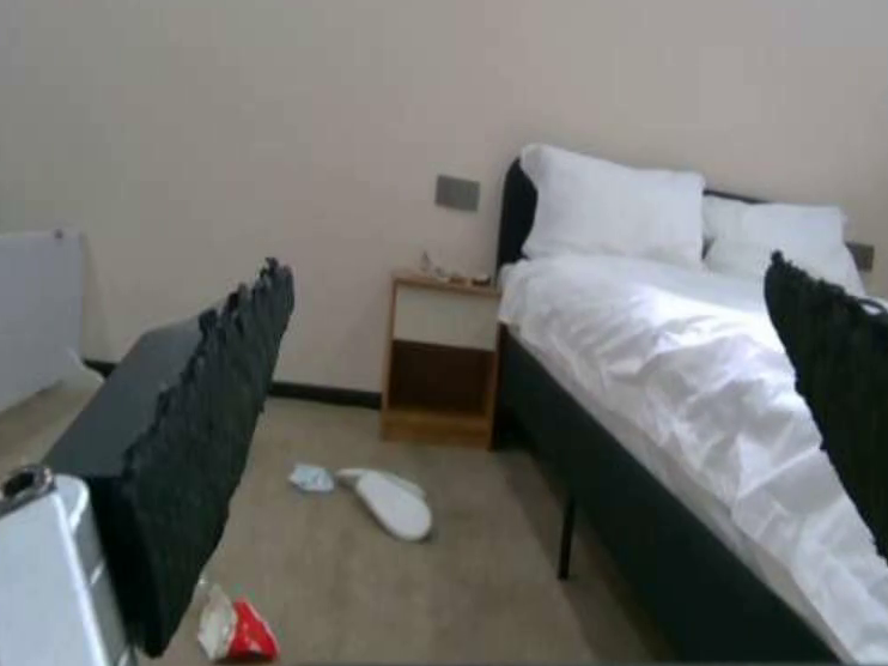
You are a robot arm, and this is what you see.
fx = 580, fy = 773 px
(1) Is the nightstand at [438, 392]'s width under 0.83ft?
(A) Yes
(B) No
Solution: B
(2) How much distance separates the camera from the nightstand at [438, 392]?
(A) 3.6ft
(B) 7.0ft
Solution: B
